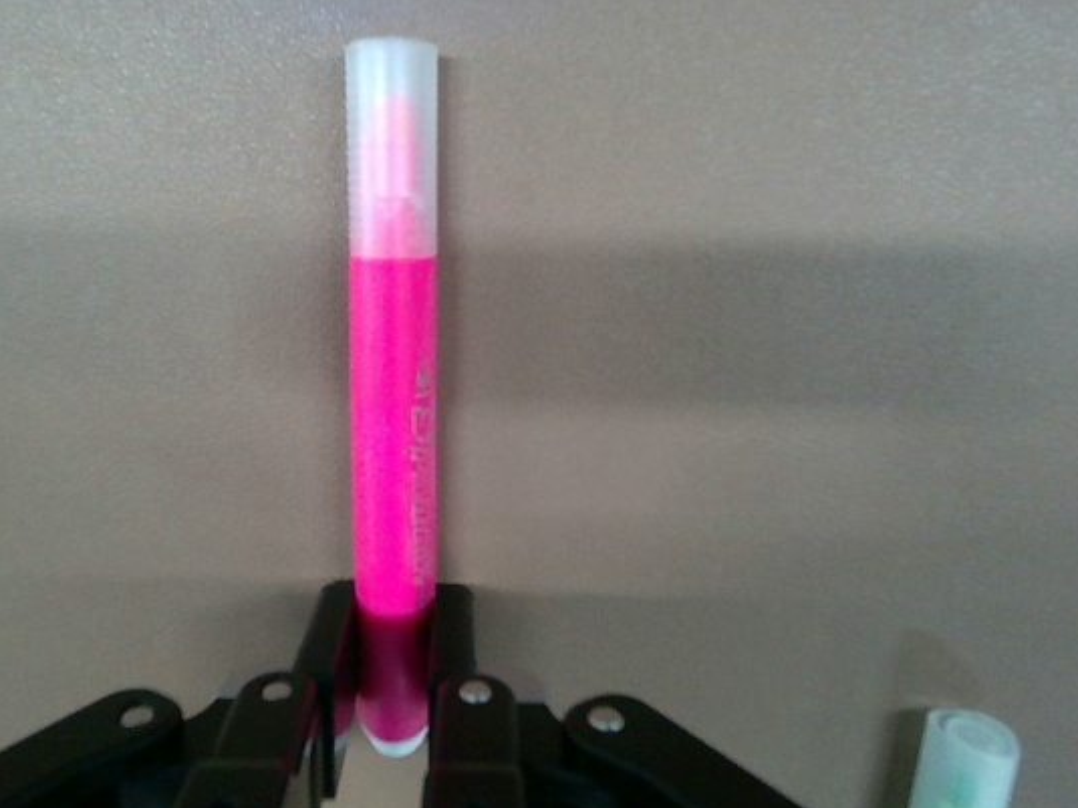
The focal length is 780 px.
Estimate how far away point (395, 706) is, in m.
0.14
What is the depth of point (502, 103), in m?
0.14
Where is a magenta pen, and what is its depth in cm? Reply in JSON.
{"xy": [393, 391], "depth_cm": 13.0}
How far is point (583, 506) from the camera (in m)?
0.15
